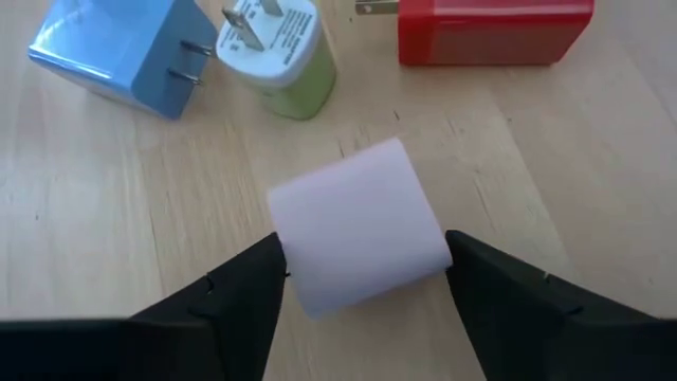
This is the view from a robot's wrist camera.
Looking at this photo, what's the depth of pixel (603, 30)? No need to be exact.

Estimated at 12 cm.

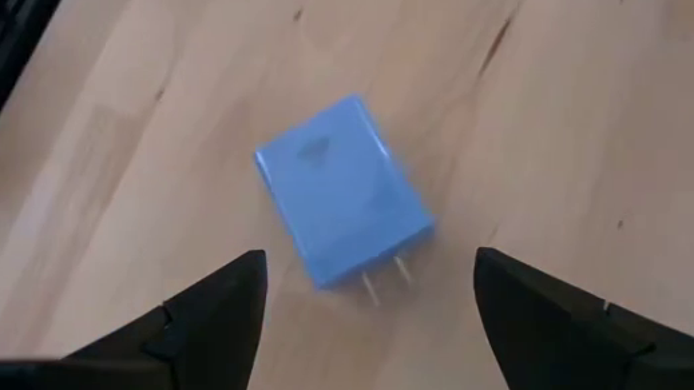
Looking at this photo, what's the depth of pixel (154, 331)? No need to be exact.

Estimated at 6 cm.

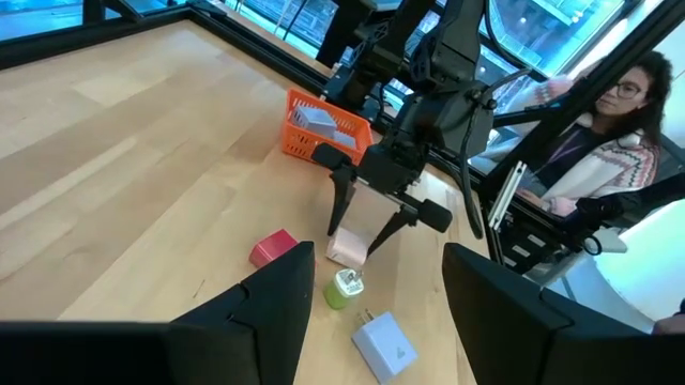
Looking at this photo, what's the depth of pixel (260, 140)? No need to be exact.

Estimated at 54 cm.

